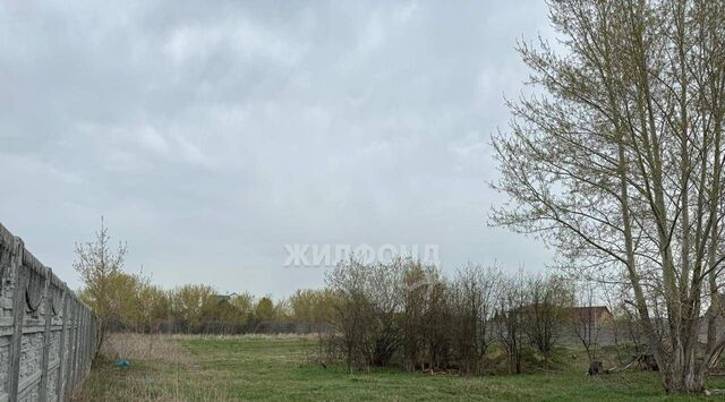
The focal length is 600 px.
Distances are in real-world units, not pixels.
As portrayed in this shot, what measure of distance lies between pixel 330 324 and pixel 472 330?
5.46 meters

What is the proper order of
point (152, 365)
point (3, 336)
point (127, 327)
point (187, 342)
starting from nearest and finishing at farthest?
point (3, 336) < point (152, 365) < point (127, 327) < point (187, 342)

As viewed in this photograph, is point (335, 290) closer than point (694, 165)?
No

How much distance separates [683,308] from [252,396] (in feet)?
29.8

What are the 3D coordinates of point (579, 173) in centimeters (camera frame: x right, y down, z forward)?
(475, -60, 1316)

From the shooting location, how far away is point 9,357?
3.42 metres

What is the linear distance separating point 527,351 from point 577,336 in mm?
2300

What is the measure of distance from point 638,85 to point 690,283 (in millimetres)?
4255

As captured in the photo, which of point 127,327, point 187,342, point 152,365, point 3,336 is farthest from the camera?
point 187,342

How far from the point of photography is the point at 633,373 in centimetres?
1856

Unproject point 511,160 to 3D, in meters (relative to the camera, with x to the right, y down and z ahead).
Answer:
(3.29, -0.90, 13.25)

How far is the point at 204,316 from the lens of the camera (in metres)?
61.1

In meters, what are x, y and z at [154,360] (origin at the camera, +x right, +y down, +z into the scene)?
(-7.23, 5.56, 20.89)

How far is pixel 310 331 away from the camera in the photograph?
5234 cm

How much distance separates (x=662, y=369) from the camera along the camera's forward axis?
13.1 metres

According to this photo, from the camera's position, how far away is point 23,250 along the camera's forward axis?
142 inches

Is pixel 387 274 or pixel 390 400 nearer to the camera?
pixel 390 400

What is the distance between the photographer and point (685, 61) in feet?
40.4

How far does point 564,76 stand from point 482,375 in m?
10.0

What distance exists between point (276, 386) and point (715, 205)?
33.7ft

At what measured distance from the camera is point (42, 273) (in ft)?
15.4

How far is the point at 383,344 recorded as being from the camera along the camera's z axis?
68.0ft
